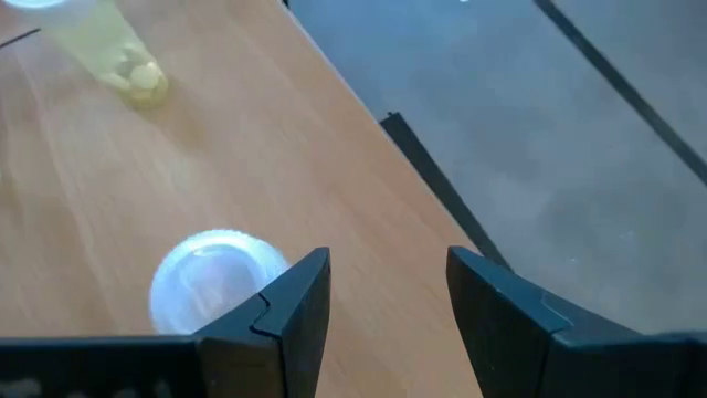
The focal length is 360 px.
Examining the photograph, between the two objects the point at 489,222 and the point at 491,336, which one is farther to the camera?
the point at 489,222

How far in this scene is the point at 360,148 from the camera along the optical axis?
166mm

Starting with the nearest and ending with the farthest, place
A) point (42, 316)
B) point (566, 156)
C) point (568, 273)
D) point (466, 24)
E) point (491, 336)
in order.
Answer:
point (491, 336), point (42, 316), point (568, 273), point (566, 156), point (466, 24)

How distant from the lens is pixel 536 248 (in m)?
1.195

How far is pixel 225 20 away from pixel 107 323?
145 millimetres

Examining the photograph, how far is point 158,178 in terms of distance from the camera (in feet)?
0.504

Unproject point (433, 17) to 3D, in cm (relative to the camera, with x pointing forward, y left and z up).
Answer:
(141.3, -28.9, 72.4)

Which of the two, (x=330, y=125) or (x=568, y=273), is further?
(x=568, y=273)

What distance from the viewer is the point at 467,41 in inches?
54.99

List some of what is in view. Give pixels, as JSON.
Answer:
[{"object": "white cap", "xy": [210, 290]}]

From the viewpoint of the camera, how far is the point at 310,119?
6.58 inches

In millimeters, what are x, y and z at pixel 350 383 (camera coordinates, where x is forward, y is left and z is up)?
(142, 4, -73)

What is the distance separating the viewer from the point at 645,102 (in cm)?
140.4

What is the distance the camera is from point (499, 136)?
1298mm

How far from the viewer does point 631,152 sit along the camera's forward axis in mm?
1334

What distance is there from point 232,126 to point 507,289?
0.135 metres

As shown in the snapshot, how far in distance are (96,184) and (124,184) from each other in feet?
0.037

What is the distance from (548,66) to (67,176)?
5.255 ft
